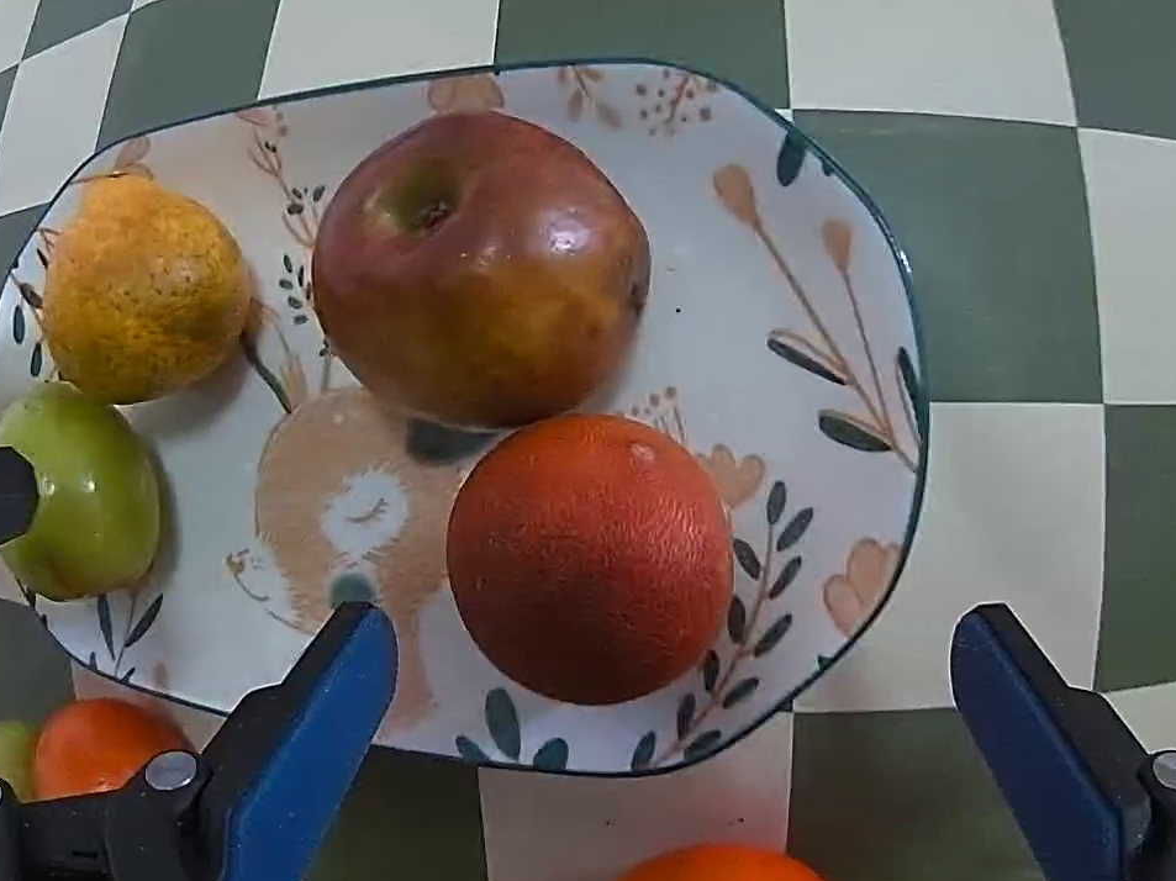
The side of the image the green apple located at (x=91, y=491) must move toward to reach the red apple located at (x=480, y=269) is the right.
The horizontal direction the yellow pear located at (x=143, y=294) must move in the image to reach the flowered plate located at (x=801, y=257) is right.
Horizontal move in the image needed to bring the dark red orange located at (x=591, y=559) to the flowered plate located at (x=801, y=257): right.
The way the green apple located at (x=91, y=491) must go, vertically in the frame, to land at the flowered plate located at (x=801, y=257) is up.
